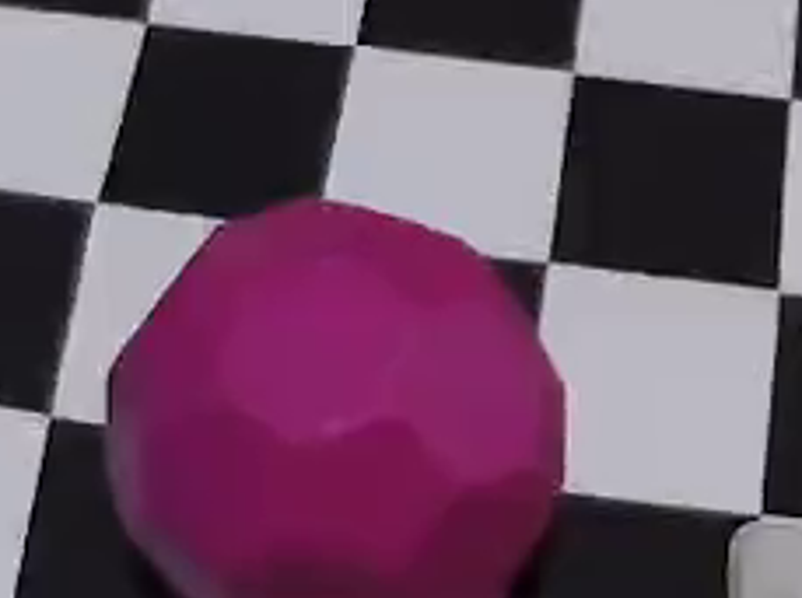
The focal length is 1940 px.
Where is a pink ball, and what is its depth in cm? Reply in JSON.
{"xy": [344, 431], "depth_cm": 12.6}
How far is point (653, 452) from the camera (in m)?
0.159
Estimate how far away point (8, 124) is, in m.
0.169
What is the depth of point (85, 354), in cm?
16.0
